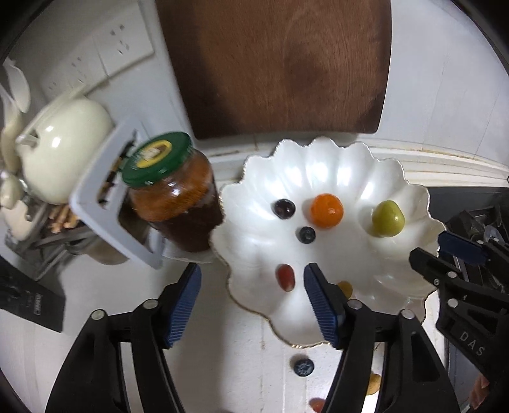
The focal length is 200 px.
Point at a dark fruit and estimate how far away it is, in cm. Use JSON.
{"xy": [283, 207], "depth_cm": 25.3}
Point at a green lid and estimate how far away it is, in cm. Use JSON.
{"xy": [159, 157], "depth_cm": 16.6}
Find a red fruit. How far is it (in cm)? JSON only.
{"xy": [285, 275], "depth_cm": 20.7}
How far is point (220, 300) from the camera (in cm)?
22.2
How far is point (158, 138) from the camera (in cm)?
19.0
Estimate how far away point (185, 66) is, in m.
0.17
